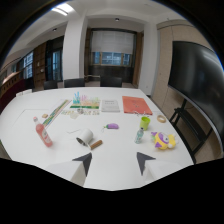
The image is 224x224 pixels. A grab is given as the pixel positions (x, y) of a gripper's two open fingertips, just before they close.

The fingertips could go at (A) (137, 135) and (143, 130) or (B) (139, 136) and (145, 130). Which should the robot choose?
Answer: A

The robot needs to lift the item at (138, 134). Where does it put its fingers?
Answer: [[135, 129], [144, 136]]

